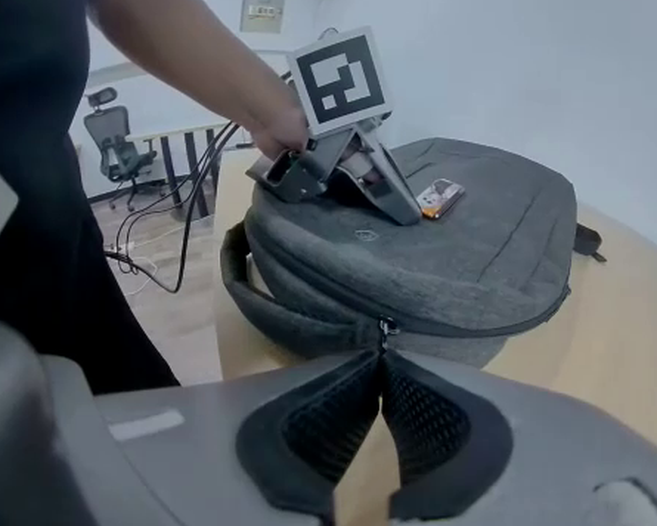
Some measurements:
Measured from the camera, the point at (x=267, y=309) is 0.16m away.
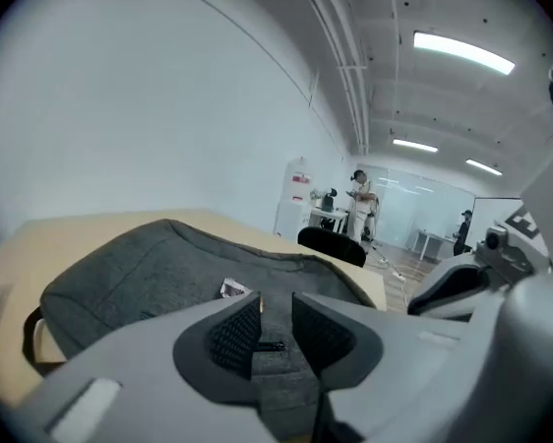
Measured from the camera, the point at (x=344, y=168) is 3.95m away.
